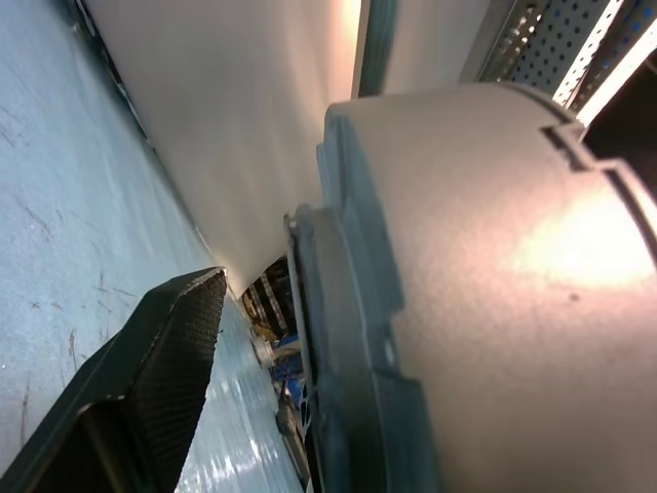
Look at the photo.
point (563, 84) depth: 613 millimetres
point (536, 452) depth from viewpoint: 52 millimetres
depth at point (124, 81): 595 millimetres
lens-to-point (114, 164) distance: 399 millimetres
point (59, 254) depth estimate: 203 millimetres
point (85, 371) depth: 64 millimetres
